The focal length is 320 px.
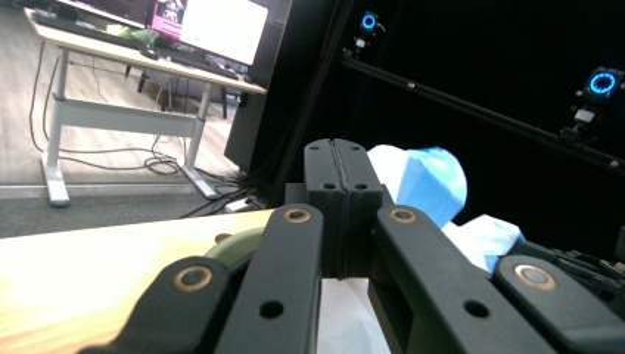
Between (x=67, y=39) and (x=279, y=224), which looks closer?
(x=279, y=224)

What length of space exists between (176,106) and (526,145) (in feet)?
9.69

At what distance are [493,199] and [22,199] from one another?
1.93 m

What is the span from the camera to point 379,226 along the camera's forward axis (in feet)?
0.25

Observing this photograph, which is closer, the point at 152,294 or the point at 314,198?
the point at 152,294

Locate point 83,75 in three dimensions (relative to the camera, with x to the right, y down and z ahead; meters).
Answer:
(-2.302, -1.016, 3.187)

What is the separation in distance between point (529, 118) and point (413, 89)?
1.363ft

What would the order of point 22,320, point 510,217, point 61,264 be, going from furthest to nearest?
point 510,217 → point 61,264 → point 22,320

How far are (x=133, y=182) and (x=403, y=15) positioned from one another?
1672mm

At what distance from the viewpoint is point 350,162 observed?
103 millimetres

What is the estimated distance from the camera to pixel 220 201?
199.2 centimetres

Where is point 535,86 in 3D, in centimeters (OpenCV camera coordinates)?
(74.3, -30.2, 105.5)

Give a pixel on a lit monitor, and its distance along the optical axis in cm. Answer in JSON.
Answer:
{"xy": [214, 24], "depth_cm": 177.7}

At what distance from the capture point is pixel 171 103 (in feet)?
10.08

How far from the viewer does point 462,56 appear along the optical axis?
4.035 ft

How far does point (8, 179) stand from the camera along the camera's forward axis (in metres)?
1.45

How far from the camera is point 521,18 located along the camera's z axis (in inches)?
42.97

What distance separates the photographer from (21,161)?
159.5 cm

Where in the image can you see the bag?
(431,183)
